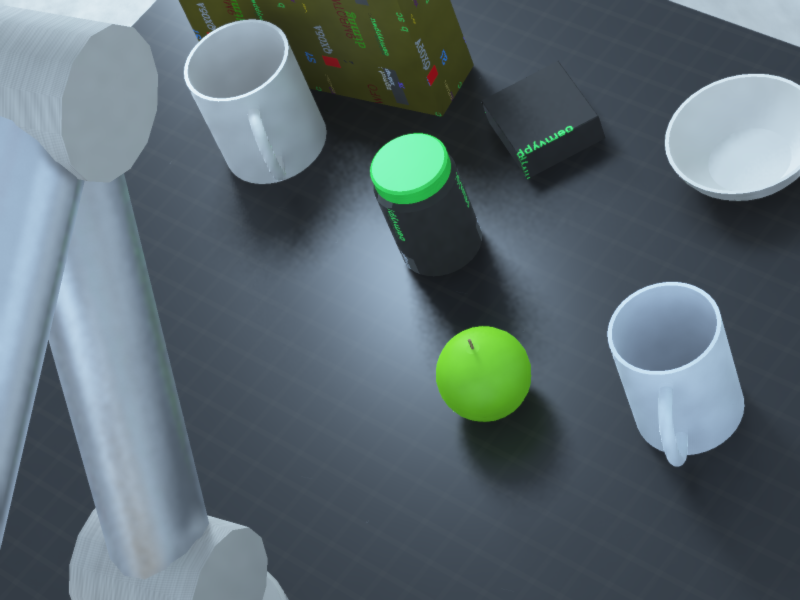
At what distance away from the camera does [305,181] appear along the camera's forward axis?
1932mm

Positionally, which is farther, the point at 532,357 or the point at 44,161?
the point at 532,357

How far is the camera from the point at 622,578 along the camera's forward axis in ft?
5.287

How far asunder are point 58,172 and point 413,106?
666mm

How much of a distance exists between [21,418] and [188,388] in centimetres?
54.1

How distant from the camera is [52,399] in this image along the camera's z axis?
73.28 inches

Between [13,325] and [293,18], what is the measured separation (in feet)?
2.273

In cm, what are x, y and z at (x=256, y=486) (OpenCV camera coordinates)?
(-11.0, 14.3, 175.0)

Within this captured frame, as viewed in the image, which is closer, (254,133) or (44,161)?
(44,161)

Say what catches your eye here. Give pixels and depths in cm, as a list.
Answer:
- mug (688, 392): 160.0 cm
- bowl (738, 137): 182.4 cm

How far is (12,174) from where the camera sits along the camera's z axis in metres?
1.303

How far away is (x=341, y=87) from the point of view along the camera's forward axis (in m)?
1.971

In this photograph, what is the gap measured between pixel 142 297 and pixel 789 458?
49.9 centimetres

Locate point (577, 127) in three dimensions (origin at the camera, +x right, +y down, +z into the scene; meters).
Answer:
(0.143, -0.139, 1.846)

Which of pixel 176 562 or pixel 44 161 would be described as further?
pixel 176 562

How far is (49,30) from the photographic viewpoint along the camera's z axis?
1.315 meters

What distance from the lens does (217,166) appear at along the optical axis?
6.469 feet

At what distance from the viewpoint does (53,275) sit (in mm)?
1311
